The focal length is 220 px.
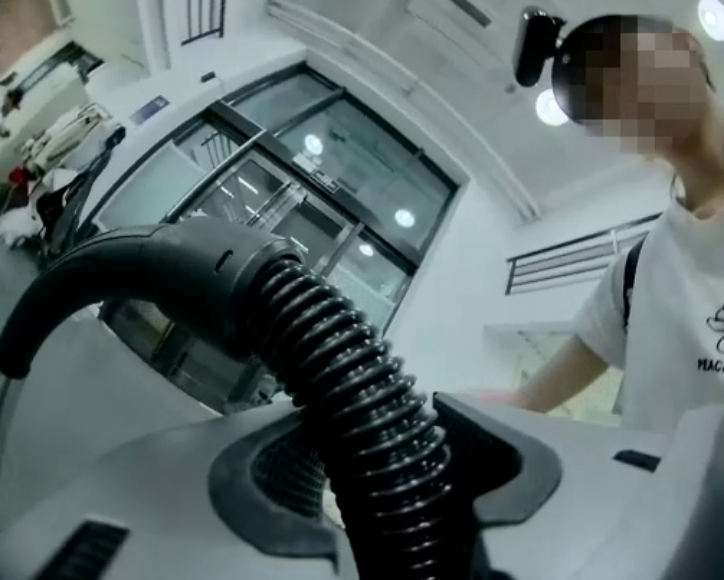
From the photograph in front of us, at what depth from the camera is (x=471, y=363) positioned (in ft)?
8.679

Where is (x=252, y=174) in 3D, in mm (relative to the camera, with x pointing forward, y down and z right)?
(2274, -1329, -1295)

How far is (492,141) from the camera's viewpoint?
2894mm

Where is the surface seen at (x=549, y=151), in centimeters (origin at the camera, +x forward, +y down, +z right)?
(243.1, -229.2, 297.0)

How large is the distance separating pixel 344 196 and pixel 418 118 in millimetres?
2019

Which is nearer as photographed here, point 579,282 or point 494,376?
point 579,282

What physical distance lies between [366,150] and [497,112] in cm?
221.5

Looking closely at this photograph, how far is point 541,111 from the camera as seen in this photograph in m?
2.024

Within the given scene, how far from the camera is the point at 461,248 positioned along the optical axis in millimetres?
2901

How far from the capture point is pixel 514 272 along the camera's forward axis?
3.031 metres

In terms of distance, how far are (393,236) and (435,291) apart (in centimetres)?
88.5

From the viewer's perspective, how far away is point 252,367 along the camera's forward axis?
2.018m

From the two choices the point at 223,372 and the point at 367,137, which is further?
the point at 367,137

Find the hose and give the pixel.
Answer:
[362,402]

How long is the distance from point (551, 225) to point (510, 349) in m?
2.205

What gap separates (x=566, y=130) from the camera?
6.599ft

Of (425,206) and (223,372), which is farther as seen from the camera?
(425,206)

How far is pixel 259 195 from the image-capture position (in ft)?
7.480
